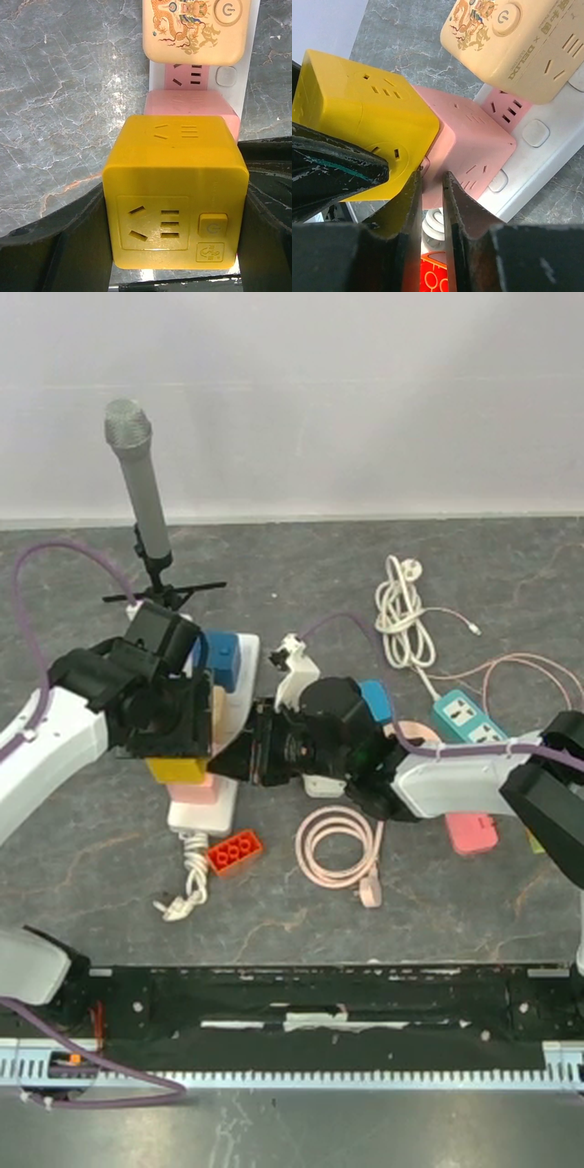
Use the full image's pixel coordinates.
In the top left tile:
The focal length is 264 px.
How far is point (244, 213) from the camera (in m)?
0.114
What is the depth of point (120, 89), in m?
0.237
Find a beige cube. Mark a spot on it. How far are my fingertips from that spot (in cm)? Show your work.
Where the fingertips would meet: at (175, 179), depth ≈ 14.9 cm
Beige cube: at (196, 31), depth ≈ 13.9 cm
Forward = object depth - fingertip depth = 13.9 - 14.9 = -1.0 cm
Right of the fingertips ≈ 1.1 cm
Down from the fingertips ≈ -8.0 cm
Straight-line distance = √(forward² + right² + down²) = √((-1.0)² + 1.1² + (-8.0)²) = 8.1 cm
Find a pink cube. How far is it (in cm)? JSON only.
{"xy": [191, 103], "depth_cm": 18.3}
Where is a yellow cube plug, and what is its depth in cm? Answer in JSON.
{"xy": [175, 207], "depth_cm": 11.0}
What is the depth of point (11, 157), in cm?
25.8
